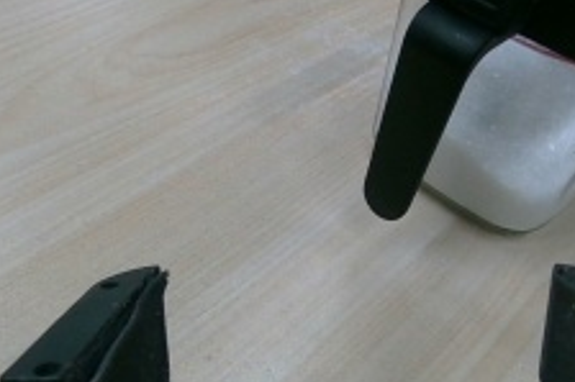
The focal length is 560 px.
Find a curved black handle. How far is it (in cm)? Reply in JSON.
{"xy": [447, 44], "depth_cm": 12.8}
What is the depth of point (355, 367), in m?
0.15
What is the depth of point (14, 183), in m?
0.18
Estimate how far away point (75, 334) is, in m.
0.07
